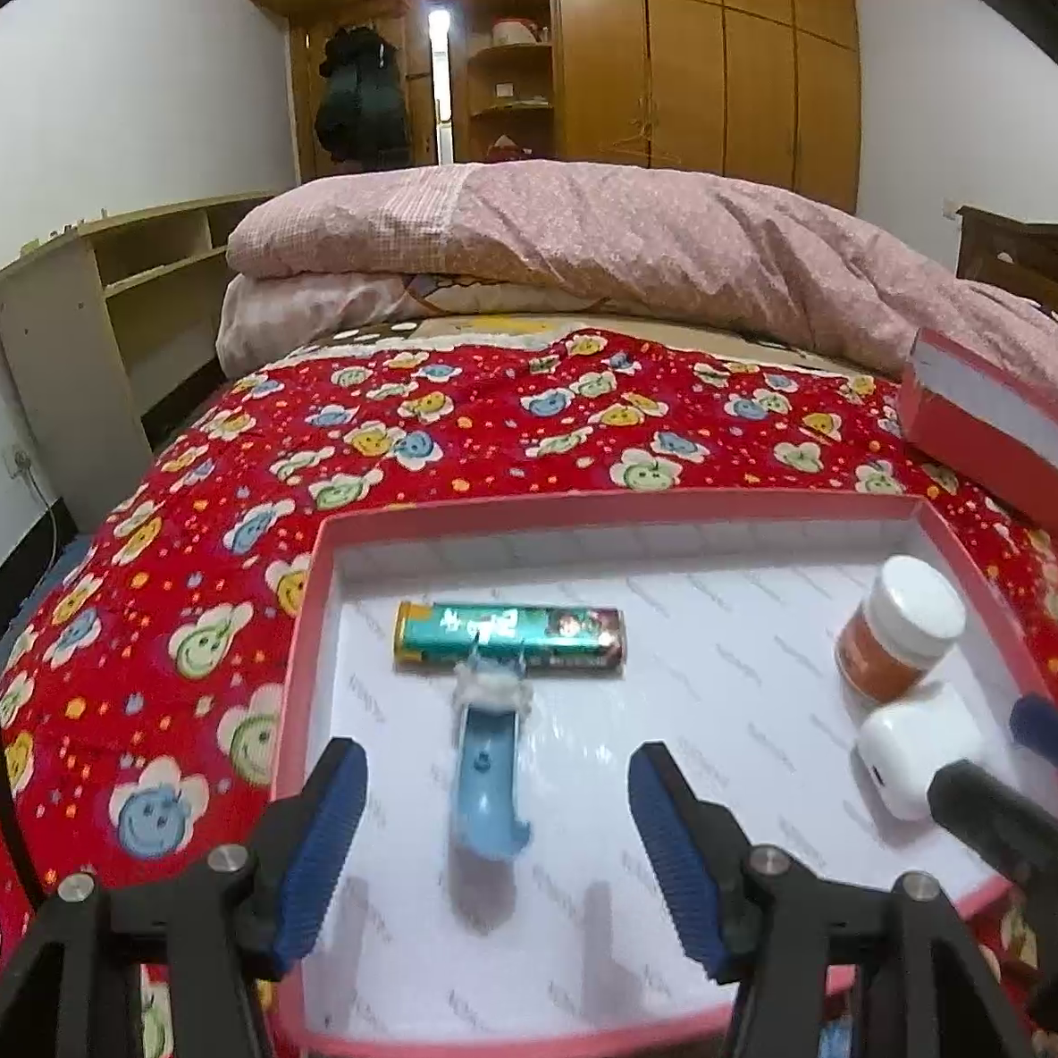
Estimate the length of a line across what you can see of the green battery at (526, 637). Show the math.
Actual span ≈ 7.9 cm
Opposite edges: (394, 633), (624, 641)
Span in pixels = √((624 − 394)² + (641 − 633)²) = 230 px
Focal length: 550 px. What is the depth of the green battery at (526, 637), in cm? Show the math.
Depth = focal length × actual span ÷ span in pixels = 550 × 7.9 ÷ 230 = 18.9 cm
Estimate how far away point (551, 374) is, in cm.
39.3
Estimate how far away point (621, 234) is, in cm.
54.3
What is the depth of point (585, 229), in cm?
54.8
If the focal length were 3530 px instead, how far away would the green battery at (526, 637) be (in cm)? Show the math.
Depth = focal length × actual span ÷ span in pixels = 3530 × 7.9 ÷ 230 = 121.2 cm
